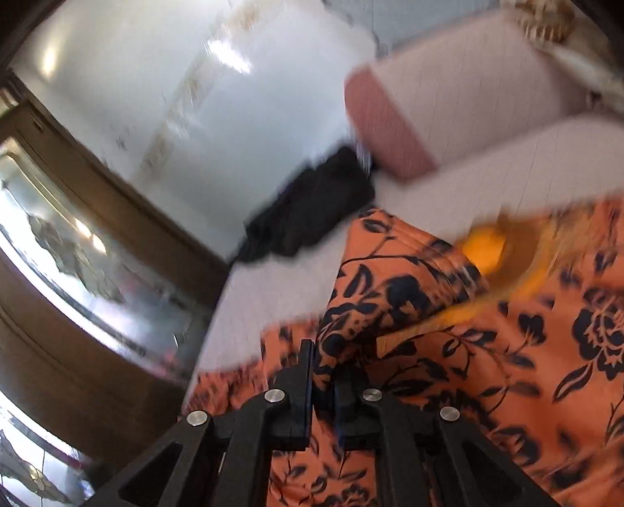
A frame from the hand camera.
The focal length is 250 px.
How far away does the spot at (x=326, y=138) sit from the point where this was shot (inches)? 26.8 in
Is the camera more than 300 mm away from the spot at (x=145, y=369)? Yep
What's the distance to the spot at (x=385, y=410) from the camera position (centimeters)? 6.2 cm
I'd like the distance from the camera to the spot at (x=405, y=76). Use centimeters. 31.7 cm
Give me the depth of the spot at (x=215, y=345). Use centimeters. 49.8 cm
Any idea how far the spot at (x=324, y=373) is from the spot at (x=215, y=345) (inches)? 19.4 in
